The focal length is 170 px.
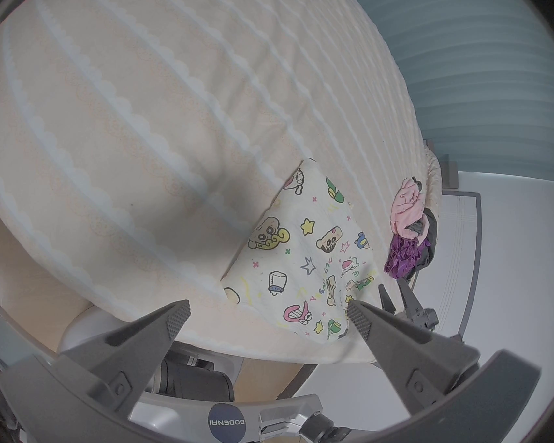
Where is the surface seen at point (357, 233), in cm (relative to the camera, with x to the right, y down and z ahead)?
(13.7, 2.0, 27.5)

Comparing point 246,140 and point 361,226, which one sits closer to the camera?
point 246,140

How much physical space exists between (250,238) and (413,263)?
705mm

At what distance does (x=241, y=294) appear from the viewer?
0.179 meters

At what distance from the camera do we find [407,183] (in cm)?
57.7

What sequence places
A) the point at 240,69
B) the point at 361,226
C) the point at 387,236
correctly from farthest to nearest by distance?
the point at 387,236 > the point at 361,226 > the point at 240,69

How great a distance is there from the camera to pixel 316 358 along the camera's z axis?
0.360m

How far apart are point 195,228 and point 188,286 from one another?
0.066 metres

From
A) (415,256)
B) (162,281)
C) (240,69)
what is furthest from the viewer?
(415,256)

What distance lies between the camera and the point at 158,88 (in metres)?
0.124

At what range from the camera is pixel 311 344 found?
328mm

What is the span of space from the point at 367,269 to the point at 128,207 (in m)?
0.414

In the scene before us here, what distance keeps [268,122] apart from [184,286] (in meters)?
0.228

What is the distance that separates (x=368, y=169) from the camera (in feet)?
1.244

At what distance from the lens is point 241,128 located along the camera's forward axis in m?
0.186

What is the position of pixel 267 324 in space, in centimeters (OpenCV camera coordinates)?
(-1.3, 16.2, 24.1)

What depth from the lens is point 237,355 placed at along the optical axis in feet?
0.760

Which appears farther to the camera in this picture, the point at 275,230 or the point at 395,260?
the point at 395,260

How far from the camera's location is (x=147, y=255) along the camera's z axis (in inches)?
5.48

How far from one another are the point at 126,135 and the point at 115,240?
0.102 metres

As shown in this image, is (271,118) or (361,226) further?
(361,226)

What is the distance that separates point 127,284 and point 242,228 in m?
0.144

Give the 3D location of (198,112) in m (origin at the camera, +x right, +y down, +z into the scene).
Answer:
(-0.084, -0.120, 0.155)
